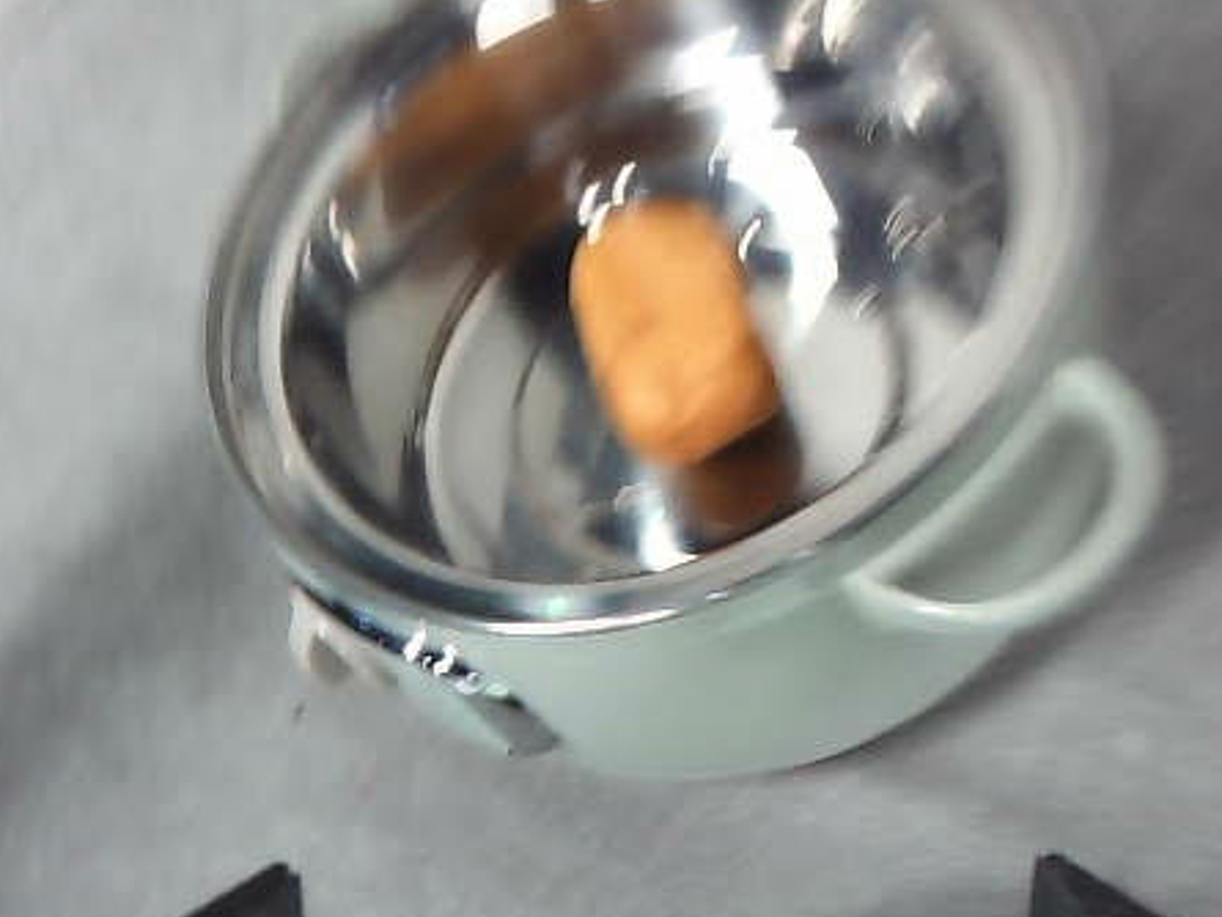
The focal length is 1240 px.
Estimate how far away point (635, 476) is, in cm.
40.2
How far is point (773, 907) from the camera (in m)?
0.37
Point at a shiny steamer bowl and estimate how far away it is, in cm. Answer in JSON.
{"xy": [888, 119], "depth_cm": 34.8}
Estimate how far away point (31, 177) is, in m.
0.63
